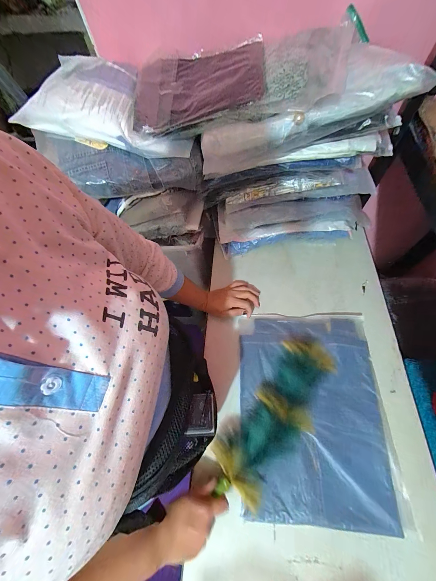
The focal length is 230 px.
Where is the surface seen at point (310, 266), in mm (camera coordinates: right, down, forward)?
(260, -68, 643)

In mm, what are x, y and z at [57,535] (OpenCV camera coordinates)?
(-110, 168, 158)

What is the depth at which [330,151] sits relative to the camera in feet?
1.568

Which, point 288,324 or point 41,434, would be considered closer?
point 41,434

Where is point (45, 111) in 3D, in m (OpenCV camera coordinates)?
(-0.364, -0.380, 0.485)

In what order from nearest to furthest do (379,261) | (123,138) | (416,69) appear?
1. (416,69)
2. (123,138)
3. (379,261)

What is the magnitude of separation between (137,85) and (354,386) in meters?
0.819

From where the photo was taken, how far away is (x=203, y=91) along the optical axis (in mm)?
488

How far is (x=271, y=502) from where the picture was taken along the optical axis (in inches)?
16.09

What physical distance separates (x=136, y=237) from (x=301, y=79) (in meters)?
0.396

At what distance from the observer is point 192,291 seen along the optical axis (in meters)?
0.553

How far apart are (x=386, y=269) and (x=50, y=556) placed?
4.257 feet

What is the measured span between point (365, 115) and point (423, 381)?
746 mm

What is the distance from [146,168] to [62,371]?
0.499 meters

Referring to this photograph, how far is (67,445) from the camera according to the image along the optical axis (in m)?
0.168

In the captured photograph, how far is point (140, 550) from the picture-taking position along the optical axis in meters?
0.322

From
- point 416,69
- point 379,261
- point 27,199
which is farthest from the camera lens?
point 379,261

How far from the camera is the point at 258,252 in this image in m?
0.658

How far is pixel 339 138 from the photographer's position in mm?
454

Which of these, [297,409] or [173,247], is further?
[173,247]

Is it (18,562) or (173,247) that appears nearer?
(18,562)

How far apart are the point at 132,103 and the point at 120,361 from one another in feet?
1.937

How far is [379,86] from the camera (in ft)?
1.266
